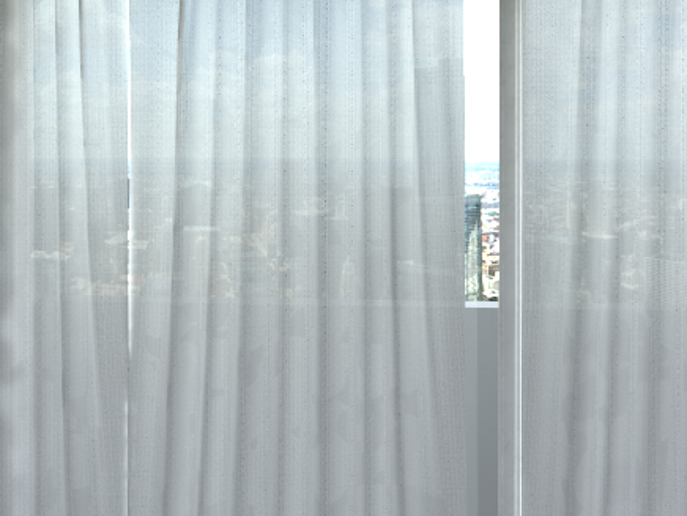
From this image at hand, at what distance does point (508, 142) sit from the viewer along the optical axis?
4.33m

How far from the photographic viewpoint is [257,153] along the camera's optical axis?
4437mm

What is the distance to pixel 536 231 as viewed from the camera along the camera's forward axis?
13.7 feet

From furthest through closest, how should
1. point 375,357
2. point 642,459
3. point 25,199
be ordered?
point 25,199 → point 375,357 → point 642,459

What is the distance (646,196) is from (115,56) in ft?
5.80

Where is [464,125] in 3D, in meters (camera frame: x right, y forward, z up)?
(0.37, 4.29, 0.41)

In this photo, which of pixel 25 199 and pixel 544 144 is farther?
pixel 25 199

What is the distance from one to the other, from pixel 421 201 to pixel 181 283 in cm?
82

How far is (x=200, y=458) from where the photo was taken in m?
4.55

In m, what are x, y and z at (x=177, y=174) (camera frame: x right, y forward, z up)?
(-0.52, 4.47, 0.27)

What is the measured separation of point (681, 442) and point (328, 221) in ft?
4.18

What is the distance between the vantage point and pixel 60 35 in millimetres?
4573

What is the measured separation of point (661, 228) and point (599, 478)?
0.78 m

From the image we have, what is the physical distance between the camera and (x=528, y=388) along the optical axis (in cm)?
421

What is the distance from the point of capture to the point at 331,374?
14.4 ft

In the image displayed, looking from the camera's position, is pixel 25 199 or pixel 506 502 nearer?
pixel 506 502

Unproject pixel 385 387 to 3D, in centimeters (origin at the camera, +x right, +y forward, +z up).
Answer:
(13, 442, -41)

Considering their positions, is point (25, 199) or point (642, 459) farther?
point (25, 199)

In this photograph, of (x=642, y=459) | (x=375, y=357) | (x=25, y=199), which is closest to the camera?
(x=642, y=459)

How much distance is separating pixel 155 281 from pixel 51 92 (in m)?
0.72

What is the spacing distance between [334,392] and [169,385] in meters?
0.53

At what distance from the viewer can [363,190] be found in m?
4.37

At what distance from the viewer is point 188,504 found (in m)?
4.60
